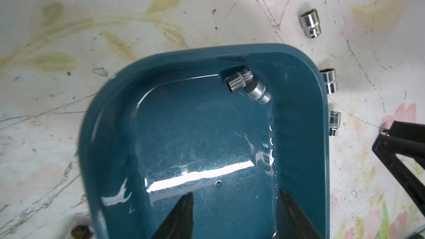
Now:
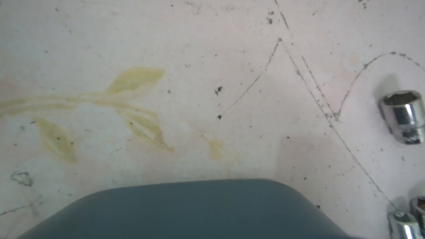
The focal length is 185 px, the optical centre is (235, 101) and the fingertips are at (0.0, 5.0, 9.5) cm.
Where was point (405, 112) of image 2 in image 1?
[309, 19]
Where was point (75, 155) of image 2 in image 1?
[133, 55]
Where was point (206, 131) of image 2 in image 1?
[209, 37]
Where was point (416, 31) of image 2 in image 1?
out of view
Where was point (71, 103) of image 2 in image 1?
[124, 21]
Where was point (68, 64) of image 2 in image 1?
out of view
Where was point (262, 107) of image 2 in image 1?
[239, 21]
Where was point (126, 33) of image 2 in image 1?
out of view
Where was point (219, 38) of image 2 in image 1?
out of view
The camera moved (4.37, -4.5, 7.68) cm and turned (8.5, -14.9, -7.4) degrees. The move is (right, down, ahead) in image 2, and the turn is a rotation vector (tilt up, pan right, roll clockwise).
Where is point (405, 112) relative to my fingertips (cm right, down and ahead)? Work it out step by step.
In image 1: (309, 19)
Lens distortion: small, but non-square pixels can throw off triangulation
Depth by eye ≈ 9.9 cm
Right of the camera = (x − centre x) × depth ÷ focal length = (405 − 235) × 9.9 ÷ 185 = 9.1 cm
Down from the camera = (y − centre y) × depth ÷ focal length = (112 − 101) × 9.9 ÷ 185 = 0.6 cm
Offset = (right, down, depth) − fingertips = (9.1, 0.6, 9.9) − (0.0, 5.0, 9.5) = (9.1, -4.4, 0.4) cm
Between the fingers? no
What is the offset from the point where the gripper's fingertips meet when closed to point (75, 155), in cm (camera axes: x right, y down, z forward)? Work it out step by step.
In image 1: (133, 55)
Lens distortion: small
Corrected for the turn = (133, 55) rotated by (-8.5, 14.9, 7.4) degrees = (195, 78)
Parallax in x = 195 − 75 = 120 px
Pixels from centre = 195 − 235 = -40 px
Depth = (focal length × move right − pixels from centre × move ahead) ÷ parallax = (185 × 4.37 − (-40) × 7.68) ÷ 120 = (808.45 − (-307.2)) ÷ 120 = 1115.65 ÷ 120 = 9.3 cm
Right of the camera = (x − centre x) × depth ÷ focal length = (75 − 235) × 9.3 ÷ 185 = -8.0 cm
Down from the camera = (y − centre y) × depth ÷ focal length = (155 − 101) × 9.3 ÷ 185 = 2.7 cm
Offset = (right, down, depth) − fingertips = (-8.0, 2.7, 9.3) − (0.0, 5.0, 9.5) = (-8.0, -2.3, -0.2) cm
Between the fingers? no
